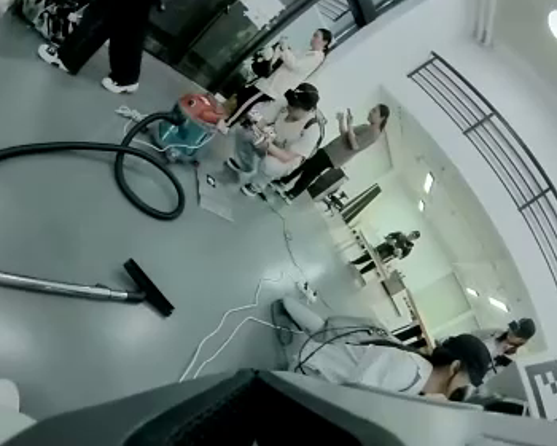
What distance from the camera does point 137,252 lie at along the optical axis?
86.9 centimetres

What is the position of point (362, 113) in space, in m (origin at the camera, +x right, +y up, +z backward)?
(1.714, 2.243, -4.744)

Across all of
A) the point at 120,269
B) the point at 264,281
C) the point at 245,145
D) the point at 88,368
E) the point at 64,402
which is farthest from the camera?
the point at 245,145

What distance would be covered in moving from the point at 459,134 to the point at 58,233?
4.948m

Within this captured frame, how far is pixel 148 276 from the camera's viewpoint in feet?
2.780

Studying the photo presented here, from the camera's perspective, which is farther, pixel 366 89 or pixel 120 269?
pixel 366 89

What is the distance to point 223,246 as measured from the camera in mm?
1387

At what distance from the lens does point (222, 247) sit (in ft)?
4.483

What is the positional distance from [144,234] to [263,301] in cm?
78.1

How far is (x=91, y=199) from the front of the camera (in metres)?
0.816

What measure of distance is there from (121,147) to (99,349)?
2.974 feet

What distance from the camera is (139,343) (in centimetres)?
64.8

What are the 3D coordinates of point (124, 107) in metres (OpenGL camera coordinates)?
(-0.962, 0.781, -1.324)

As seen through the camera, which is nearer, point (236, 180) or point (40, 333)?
point (40, 333)

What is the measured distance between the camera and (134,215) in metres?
0.966

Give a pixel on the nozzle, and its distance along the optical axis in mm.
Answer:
(147, 285), 757 mm

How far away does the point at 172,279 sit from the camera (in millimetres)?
934

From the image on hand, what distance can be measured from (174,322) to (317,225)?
10.341 feet
